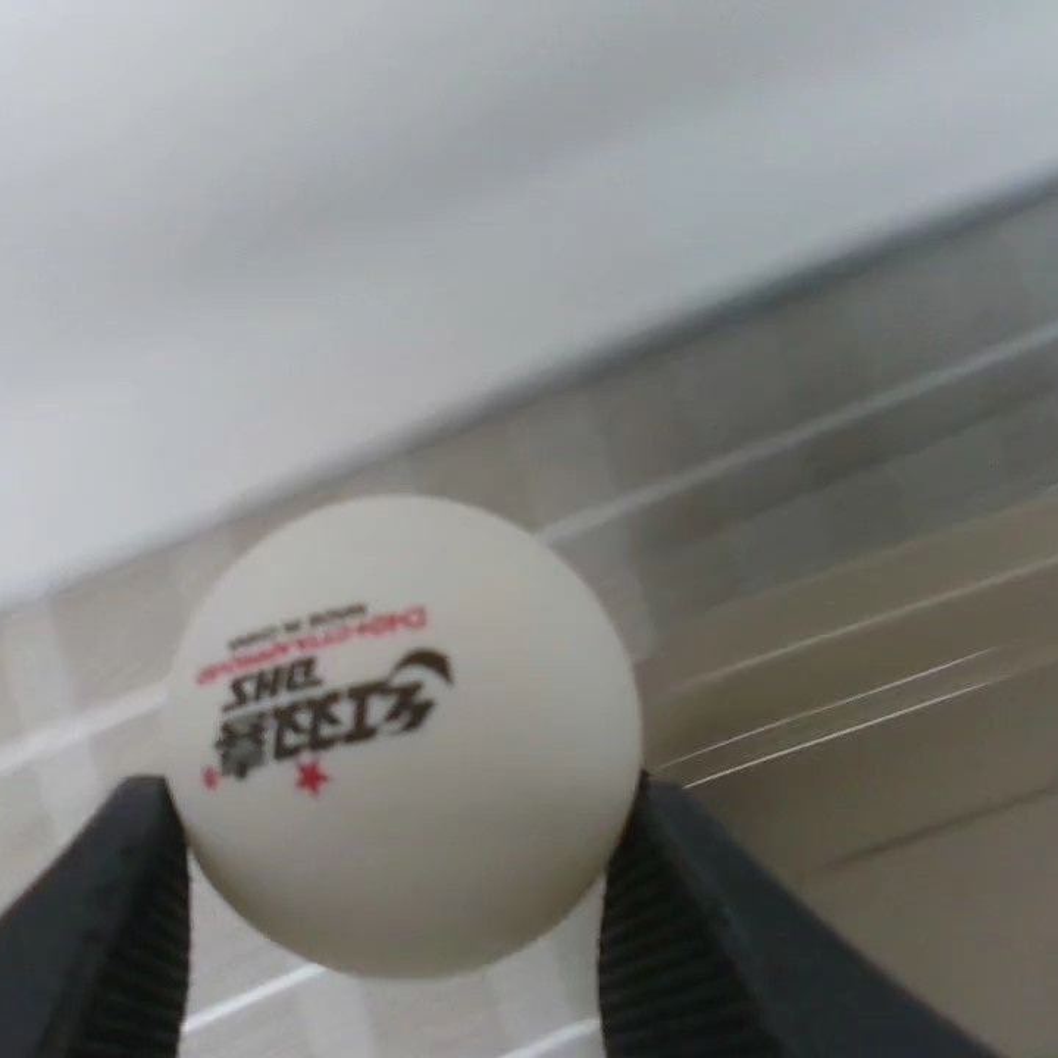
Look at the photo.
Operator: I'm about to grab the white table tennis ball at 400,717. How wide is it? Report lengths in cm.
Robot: around 3.8 centimetres
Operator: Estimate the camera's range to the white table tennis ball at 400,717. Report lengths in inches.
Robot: around 3.9 inches
